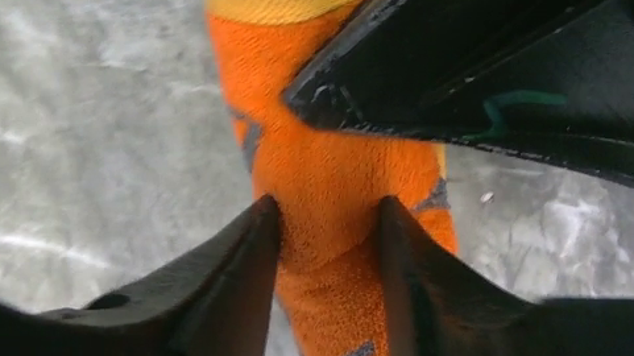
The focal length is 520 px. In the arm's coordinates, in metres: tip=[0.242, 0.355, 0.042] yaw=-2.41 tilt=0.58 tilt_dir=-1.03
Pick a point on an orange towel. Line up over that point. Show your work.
Orange towel: pixel (328, 179)
Going straight down, the gripper lands at: (328, 207)
Offset right in the picture ≈ -0.001 m
Offset up in the picture ≈ 0.014 m
Picture right, in the arm's axes = (cos(yaw), sin(yaw)) = (cos(-2.41), sin(-2.41)) = (-0.744, -0.668)
Picture up, in the arm's axes = (-sin(yaw), cos(yaw)) = (0.668, -0.744)
Move = offset right × picture right + offset up × picture up = -0.001 × (-0.744, -0.668) + 0.014 × (0.668, -0.744) = (0.010, -0.010) m
New position = tip + move = (0.242, 0.355) + (0.010, -0.010) = (0.252, 0.345) m
Length of the move = √(0.010² + (-0.010)²) = 0.014 m
Lined up already (within 0.02 m)? 0.014 < 0.02, so yes
